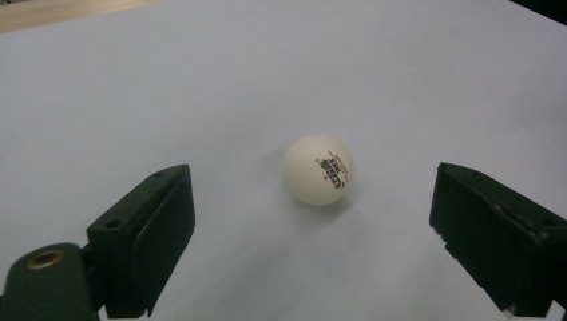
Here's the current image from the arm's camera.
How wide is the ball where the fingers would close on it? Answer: The ball measures 3.7 cm across.
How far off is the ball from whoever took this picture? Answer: The range from the camera to the ball is 14.5 cm.
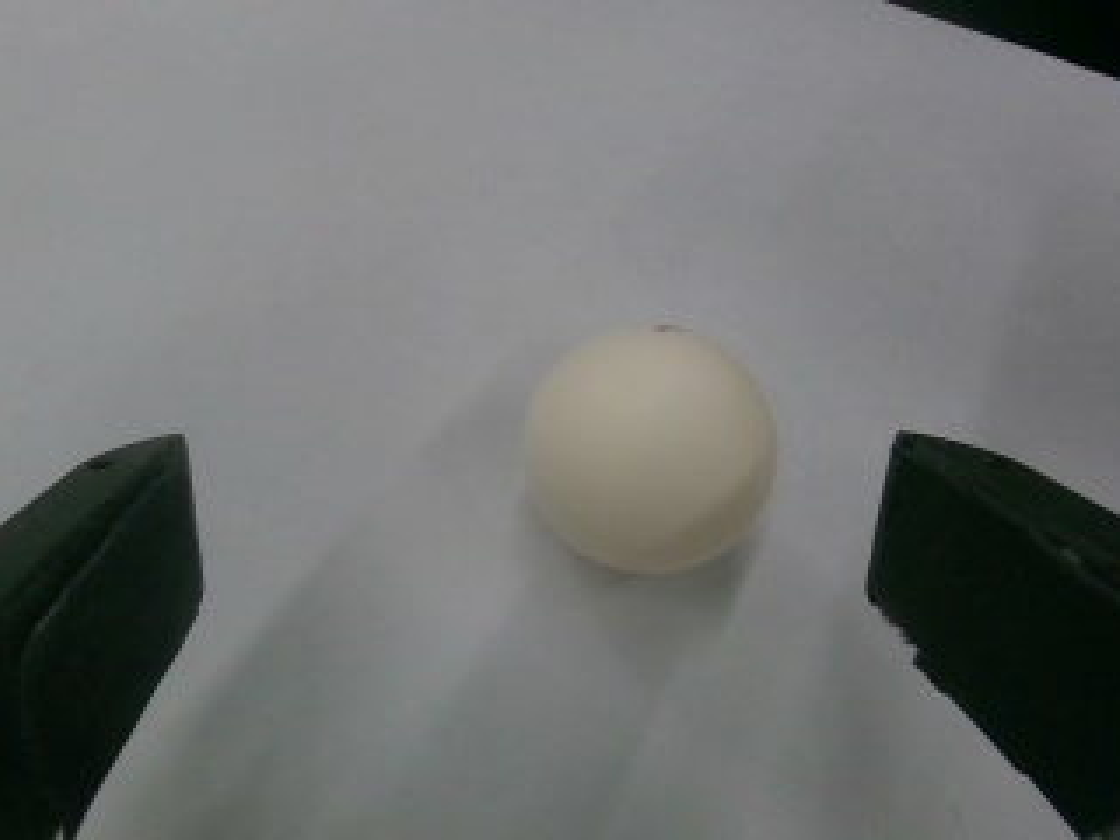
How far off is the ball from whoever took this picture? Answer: The range from the camera to the ball is 10.8 cm.
